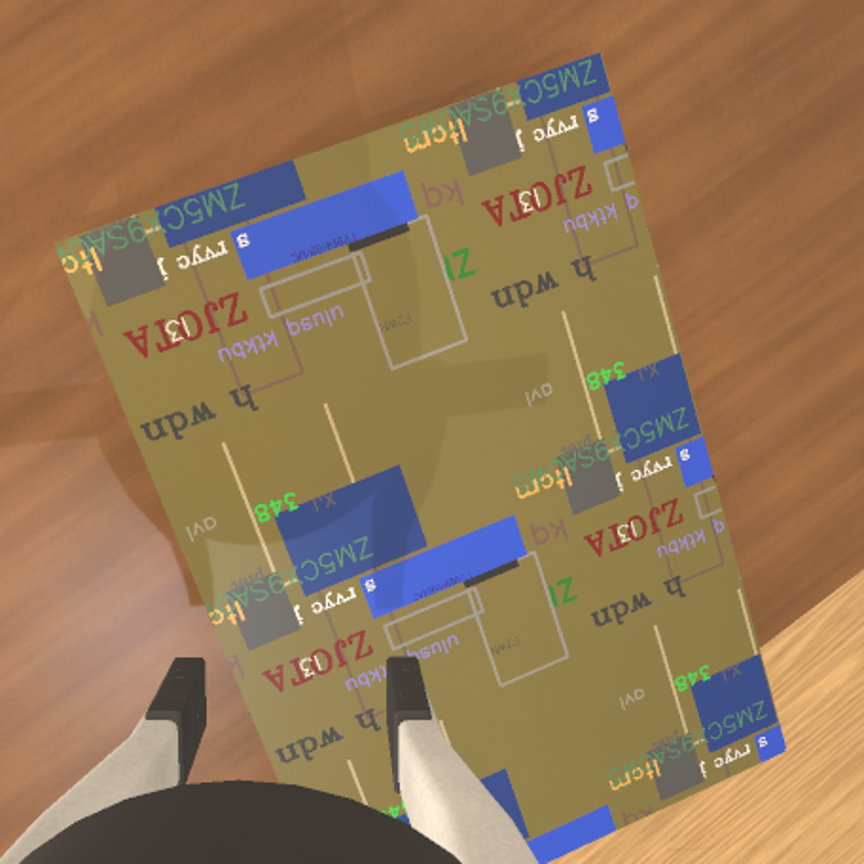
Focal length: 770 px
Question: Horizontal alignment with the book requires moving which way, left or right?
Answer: Right

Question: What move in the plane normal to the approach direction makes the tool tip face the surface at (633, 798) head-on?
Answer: Right: 3.5 inches, down: 2.0 inches

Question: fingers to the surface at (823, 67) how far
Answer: 7.9 inches

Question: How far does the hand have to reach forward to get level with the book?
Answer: 1.2 inches

